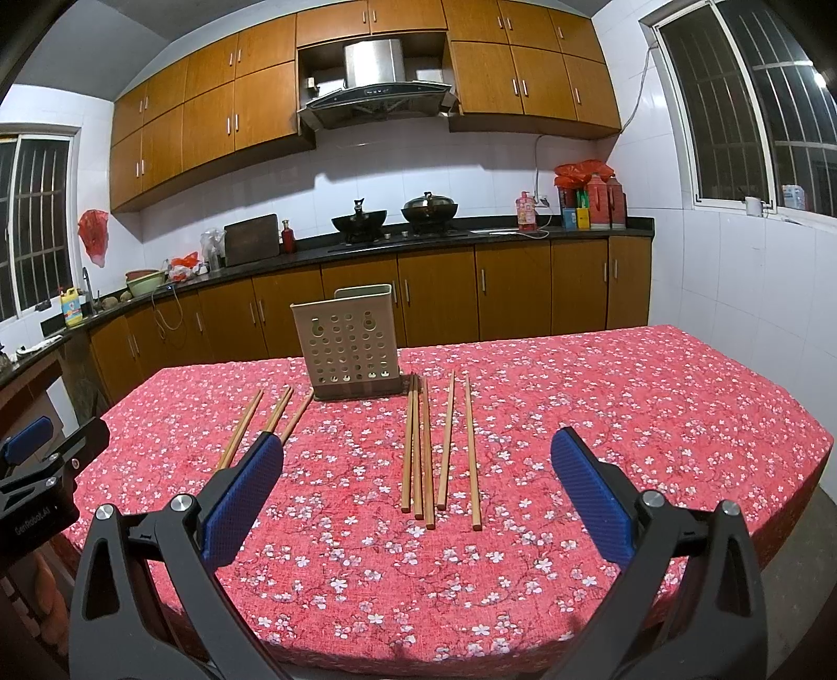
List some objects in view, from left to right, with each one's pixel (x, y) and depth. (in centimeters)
1. wooden chopstick: [227, 456]; 32.2 cm
2. red thermos: [288, 240]; 191.1 cm
3. beige plastic utensil holder: [348, 341]; 41.9 cm
4. black wok: [361, 222]; 160.5 cm
5. stainless steel range hood: [377, 88]; 131.6 cm
6. wooden chopstick: [429, 509]; 24.4 cm
7. pink plastic bottle: [526, 213]; 191.6 cm
8. red plastic bag: [571, 176]; 177.3 cm
9. red thermos: [597, 190]; 160.7 cm
10. red thermos: [617, 199]; 165.6 cm

